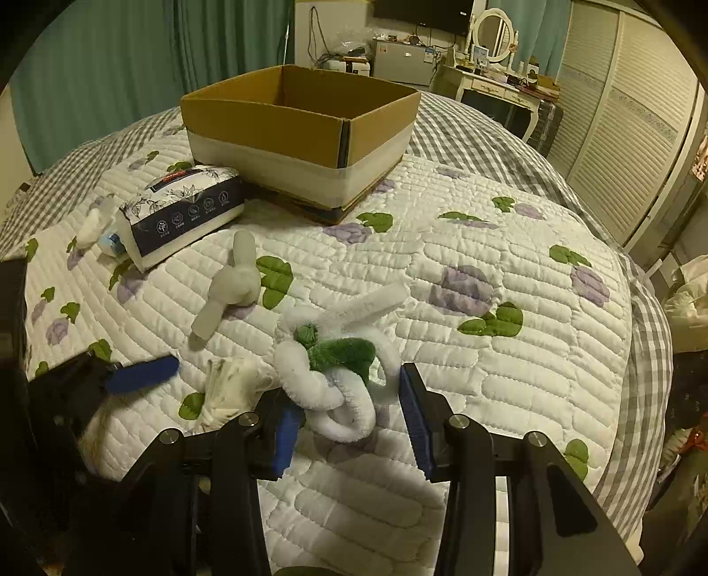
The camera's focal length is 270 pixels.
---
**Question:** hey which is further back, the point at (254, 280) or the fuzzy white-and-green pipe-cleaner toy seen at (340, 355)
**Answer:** point at (254, 280)

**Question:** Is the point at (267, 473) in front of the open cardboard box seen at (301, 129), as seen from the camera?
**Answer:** yep

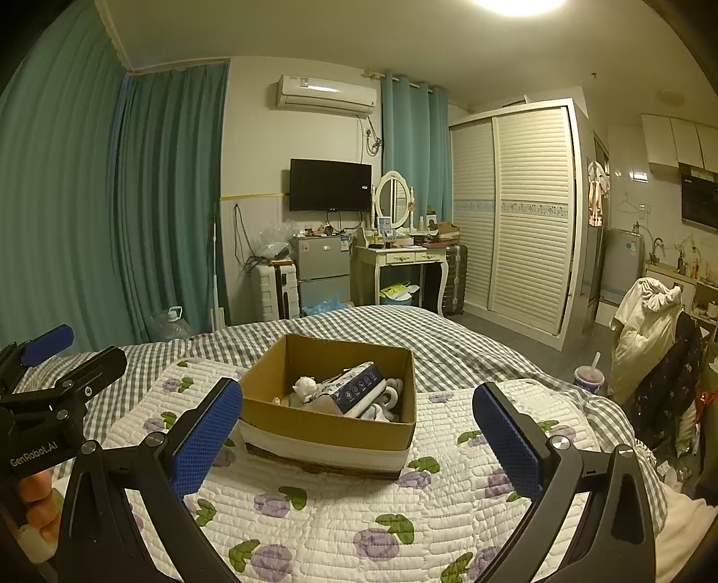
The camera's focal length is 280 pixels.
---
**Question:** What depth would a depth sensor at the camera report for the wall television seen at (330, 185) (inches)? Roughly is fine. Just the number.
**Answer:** 85

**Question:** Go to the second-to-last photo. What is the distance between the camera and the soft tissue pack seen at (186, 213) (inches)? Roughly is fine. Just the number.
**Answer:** 7

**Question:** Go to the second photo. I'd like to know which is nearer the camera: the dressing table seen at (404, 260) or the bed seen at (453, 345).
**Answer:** bed

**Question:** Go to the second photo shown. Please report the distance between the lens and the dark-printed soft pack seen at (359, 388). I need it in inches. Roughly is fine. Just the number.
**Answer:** 14

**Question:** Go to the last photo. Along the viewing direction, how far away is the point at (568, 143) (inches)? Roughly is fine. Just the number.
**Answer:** 55

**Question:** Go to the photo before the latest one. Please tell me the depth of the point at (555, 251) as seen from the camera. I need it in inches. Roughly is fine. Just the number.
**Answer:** 7

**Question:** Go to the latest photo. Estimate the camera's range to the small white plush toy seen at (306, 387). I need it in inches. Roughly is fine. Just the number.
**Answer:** 15

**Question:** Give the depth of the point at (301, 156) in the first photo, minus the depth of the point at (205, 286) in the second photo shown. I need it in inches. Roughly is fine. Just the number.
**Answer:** -71

